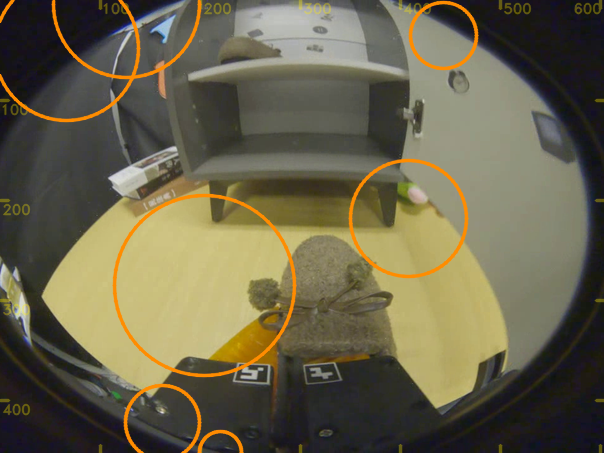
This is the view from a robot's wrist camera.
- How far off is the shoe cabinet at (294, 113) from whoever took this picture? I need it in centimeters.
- 45.0 cm.
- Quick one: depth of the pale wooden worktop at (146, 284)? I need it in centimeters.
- 24.1 cm.
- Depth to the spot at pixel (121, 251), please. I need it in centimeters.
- 29.4 cm.
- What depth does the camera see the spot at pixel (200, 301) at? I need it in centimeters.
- 23.1 cm.
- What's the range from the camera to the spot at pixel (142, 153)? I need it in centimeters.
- 66.2 cm.
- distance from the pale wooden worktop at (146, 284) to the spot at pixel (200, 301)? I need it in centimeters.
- 11.3 cm.
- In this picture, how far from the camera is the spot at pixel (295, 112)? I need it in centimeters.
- 44.9 cm.
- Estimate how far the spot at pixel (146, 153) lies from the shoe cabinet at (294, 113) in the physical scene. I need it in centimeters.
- 72.5 cm.
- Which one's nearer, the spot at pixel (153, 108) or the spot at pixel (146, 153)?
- The spot at pixel (153, 108).
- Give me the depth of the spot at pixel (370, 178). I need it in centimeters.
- 30.5 cm.
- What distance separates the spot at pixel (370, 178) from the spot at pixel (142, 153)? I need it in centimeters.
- 96.8 cm.
